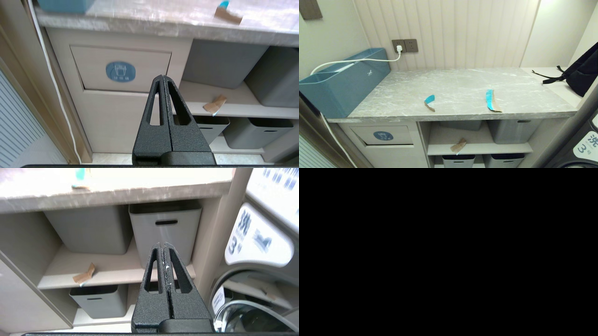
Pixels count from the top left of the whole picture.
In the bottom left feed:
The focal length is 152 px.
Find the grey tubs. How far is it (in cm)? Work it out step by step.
Location: (166, 232)
Endpoints: (134, 236), (196, 231)
Size in the image = √((196 - 134)² + (236 - 231)²) = 62 px
True size ≈ 23.4 cm
Distance = focal length · true size / size in the image = 152 · 23.4 / 62 = 57.4 cm
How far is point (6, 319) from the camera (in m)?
0.812
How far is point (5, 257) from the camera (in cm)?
53.5
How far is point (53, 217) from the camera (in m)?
0.656
